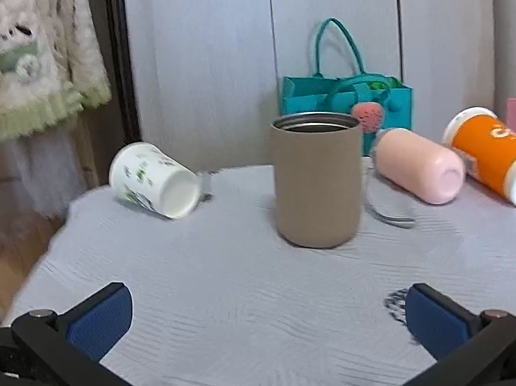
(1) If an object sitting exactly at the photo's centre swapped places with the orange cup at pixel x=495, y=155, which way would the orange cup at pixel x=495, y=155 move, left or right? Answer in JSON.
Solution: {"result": "left"}
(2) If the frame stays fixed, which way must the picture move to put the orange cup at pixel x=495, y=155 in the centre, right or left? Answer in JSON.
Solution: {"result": "left"}
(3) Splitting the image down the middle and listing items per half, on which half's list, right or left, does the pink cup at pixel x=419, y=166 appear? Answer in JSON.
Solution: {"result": "right"}
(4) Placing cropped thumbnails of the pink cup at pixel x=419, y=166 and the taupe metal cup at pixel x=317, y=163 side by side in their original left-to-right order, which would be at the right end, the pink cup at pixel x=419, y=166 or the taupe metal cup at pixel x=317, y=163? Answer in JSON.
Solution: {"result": "the pink cup"}
